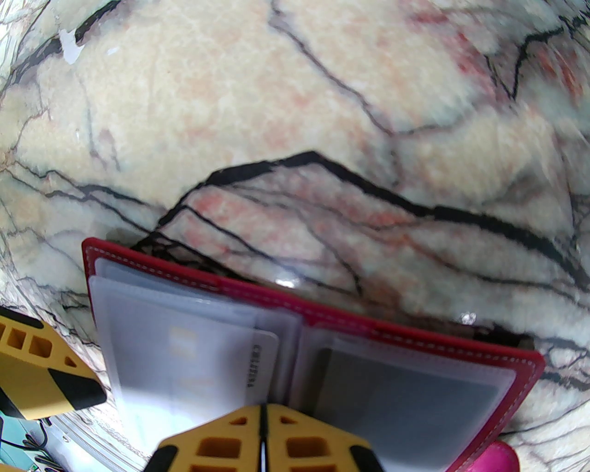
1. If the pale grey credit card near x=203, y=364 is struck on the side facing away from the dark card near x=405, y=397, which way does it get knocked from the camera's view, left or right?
right
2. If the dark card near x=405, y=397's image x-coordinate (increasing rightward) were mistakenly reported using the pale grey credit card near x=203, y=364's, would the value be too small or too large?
too small
